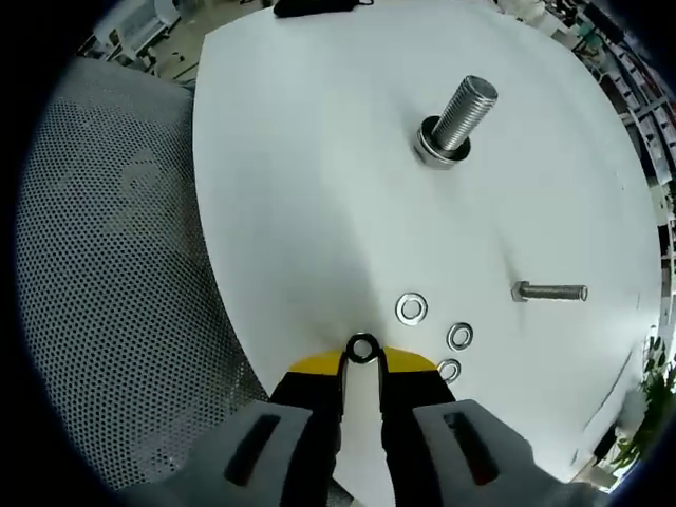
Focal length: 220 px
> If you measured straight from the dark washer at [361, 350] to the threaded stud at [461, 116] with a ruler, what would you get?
14.0 centimetres
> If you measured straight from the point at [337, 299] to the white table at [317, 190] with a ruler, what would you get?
6.5 centimetres
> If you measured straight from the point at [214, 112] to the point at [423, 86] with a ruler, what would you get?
17.8 centimetres
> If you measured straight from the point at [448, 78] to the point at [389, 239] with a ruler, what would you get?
16.6 centimetres
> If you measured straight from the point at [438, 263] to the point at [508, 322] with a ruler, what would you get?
7.3 centimetres
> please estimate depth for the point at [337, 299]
12.4 centimetres
